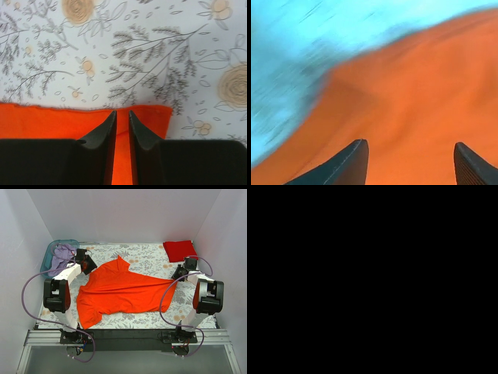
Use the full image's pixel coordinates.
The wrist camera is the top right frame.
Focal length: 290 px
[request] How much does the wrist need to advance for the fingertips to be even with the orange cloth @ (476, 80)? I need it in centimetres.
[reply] Roughly 9.5 cm.
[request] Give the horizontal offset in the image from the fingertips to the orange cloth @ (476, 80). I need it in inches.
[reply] Roughly 2.2 in to the right.
